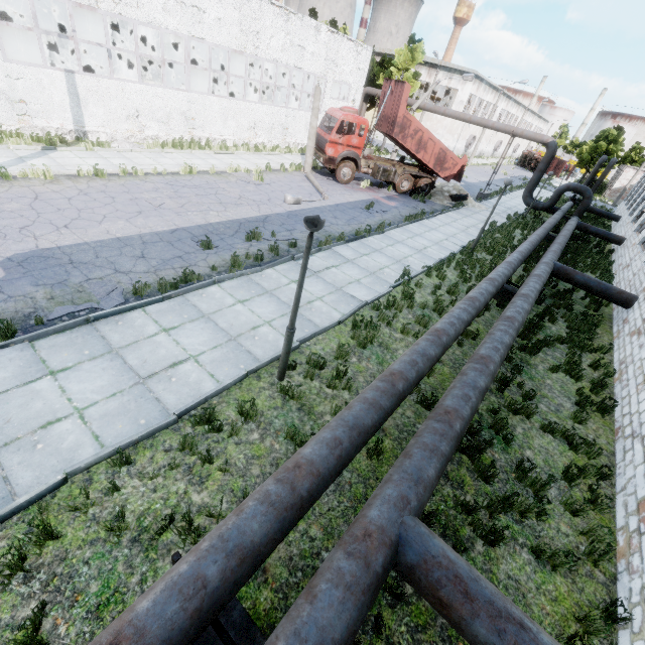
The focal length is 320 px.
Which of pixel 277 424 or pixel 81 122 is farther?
pixel 81 122

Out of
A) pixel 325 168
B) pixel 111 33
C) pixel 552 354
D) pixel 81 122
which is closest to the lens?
pixel 552 354

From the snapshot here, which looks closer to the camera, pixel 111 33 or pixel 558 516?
pixel 558 516

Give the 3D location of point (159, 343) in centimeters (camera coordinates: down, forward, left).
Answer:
(42, 657, 332)

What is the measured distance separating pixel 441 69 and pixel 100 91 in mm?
45136

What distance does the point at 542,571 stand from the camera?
4734 millimetres

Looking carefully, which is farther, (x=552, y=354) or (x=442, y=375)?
(x=552, y=354)

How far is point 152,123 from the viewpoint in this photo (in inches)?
701

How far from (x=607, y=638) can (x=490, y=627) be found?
2773mm

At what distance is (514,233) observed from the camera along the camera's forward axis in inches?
811

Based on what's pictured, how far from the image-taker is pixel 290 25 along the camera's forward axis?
68.4 ft

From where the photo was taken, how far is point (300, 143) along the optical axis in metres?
26.8

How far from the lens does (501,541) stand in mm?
4684

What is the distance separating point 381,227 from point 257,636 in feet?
46.0

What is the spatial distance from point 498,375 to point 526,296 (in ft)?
9.19

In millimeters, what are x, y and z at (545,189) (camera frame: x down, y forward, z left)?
(-17927, 43625, -30197)

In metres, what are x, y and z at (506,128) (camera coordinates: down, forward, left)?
(-14.52, 24.14, -13.77)

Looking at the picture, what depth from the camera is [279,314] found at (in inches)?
324

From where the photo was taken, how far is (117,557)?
3799mm

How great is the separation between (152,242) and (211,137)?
14.7 metres

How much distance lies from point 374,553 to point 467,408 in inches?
112

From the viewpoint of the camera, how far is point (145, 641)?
2457 millimetres

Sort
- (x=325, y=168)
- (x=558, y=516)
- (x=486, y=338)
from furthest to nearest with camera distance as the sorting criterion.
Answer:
1. (x=325, y=168)
2. (x=486, y=338)
3. (x=558, y=516)
